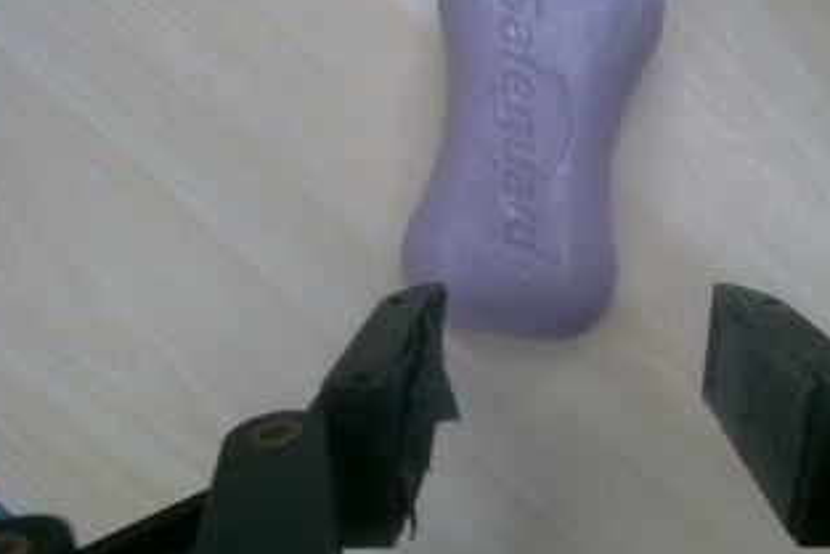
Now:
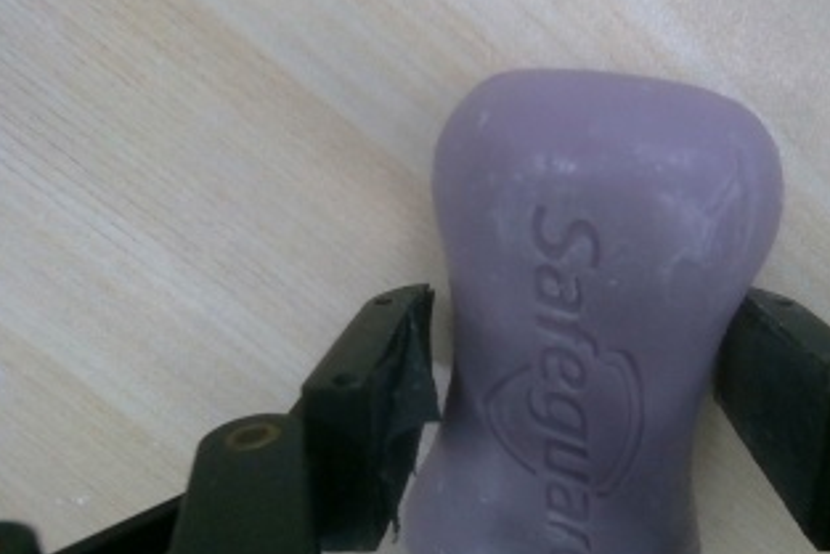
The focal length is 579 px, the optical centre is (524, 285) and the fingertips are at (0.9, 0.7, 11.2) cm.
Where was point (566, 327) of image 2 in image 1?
[520, 58]
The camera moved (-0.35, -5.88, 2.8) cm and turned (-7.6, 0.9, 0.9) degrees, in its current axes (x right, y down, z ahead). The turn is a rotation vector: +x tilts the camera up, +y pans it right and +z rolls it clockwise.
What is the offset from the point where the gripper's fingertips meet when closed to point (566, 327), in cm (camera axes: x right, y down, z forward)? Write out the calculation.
Same point in image 1: (520, 58)
Lens distortion: small
Without the rotation = (520, 58) rotated by (7.6, -0.9, -0.9) degrees = (506, -36)
Parallax in y = -36 − 327 = -363 px
Pixels from centre = -36 − 285 = -321 px
Depth = (focal length × move down − pixels from centre × move ahead) ÷ parallax = (579 × (-5.88) − (-321) × 2.8) ÷ (-363) = (-3404.52 − (-898.8)) ÷ (-363) = -2505.72 ÷ (-363) = 6.9 cm
Right of the camera = (x − centre x) × depth ÷ focal length = (566 − 524) × 6.9 ÷ 579 = 0.5 cm
Down from the camera = (y − centre y) × depth ÷ focal length = (327 − 285) × 6.9 ÷ 579 = 0.5 cm
Offset = (right, down, depth) − fingertips = (0.5, 0.5, 6.9) − (0.9, 0.7, 11.2) = (-0.4, -0.2, -4.3) cm
Would closing now pinch that exact spot? maybe
